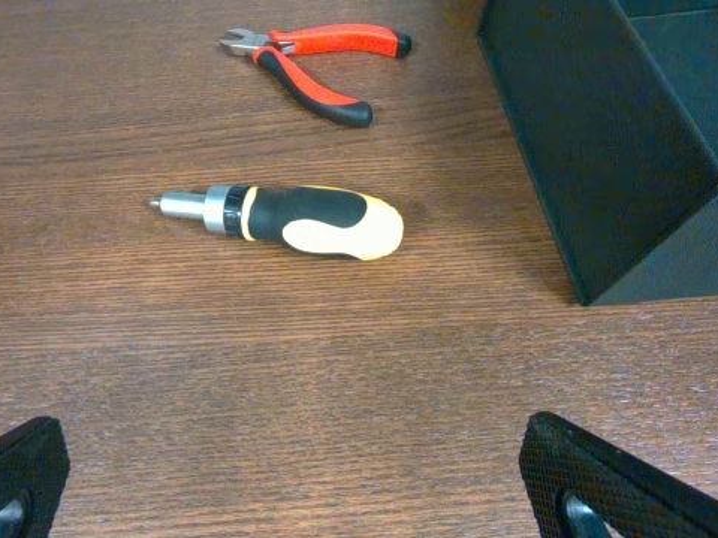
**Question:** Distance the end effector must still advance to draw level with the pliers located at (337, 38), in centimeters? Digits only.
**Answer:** 24.0

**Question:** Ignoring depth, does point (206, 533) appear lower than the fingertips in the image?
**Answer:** yes

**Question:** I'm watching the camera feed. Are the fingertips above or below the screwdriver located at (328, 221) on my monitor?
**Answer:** below

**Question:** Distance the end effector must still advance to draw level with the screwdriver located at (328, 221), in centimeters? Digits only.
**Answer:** 11.5

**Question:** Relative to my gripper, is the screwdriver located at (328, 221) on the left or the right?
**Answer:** right

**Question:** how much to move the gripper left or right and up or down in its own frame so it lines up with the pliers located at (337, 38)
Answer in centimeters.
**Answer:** right: 2.3 and up: 7.0

